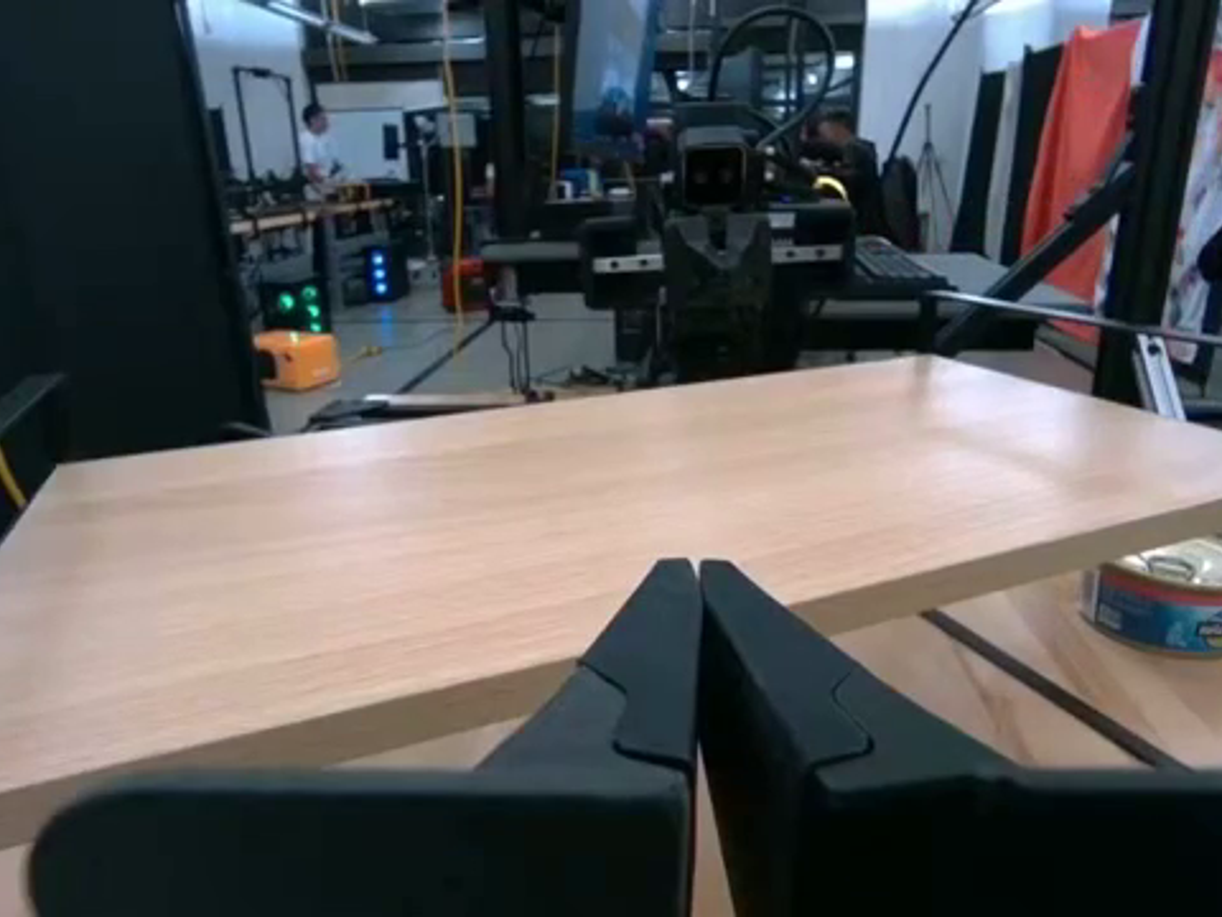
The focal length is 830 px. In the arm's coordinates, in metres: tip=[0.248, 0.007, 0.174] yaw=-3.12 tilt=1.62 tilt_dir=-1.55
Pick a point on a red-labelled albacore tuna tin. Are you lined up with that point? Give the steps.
Red-labelled albacore tuna tin: at (1174, 597)
Spot straight below the gripper: (690, 878)
Offset right in the image ≈ 0.275 m
Offset up in the image ≈ 0.288 m
Image right, in the arm's axes = (cos(yaw), sin(yaw)) = (cos(-3.12), sin(-3.12)) = (-1.000, -0.022)
Image up, in the arm's axes = (-sin(yaw), cos(yaw)) = (0.022, -1.000)
Move = offset right × image right + offset up × image up = 0.275 × (-1.000, -0.022) + 0.288 × (0.022, -1.000) = (-0.269, -0.294) m
Goal = tip + move = (0.248, 0.007) + (-0.269, -0.294) = (-0.021, -0.287) m
Distance to move = √((-0.269)² + (-0.294)²) = 0.398 m
Lined up (within 0.02 m)? 0.398 ≥ 0.02, so no
